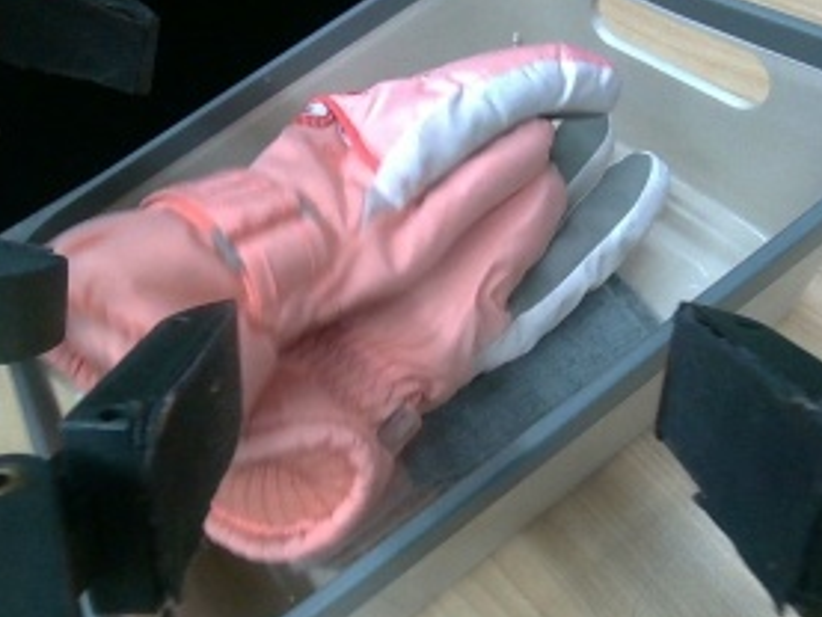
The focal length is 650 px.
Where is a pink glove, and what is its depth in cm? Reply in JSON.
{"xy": [378, 366], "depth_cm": 18.0}
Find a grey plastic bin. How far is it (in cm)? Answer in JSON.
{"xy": [784, 161], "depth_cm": 22.8}
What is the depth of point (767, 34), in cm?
20.6
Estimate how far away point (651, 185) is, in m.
0.22
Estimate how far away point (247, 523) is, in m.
0.15
